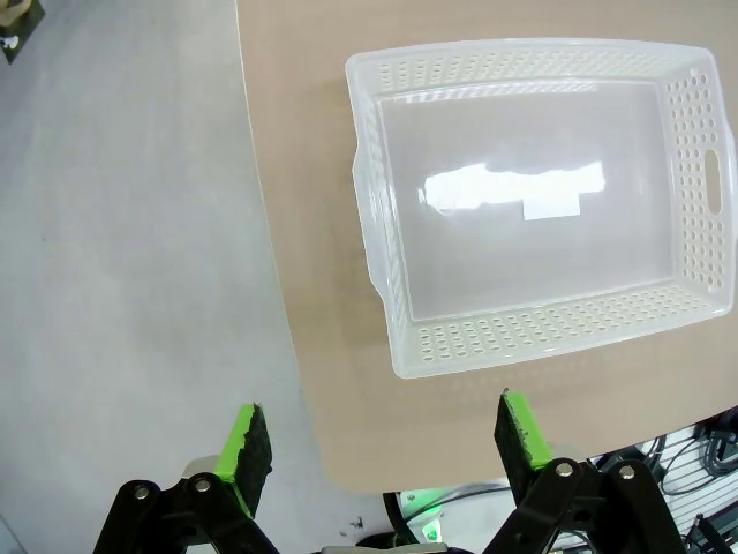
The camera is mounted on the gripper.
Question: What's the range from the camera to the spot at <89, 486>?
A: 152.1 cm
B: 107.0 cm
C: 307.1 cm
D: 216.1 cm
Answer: A

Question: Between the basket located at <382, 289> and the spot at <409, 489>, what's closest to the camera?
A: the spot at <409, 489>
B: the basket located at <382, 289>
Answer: B

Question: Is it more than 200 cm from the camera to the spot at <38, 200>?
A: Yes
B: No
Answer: B

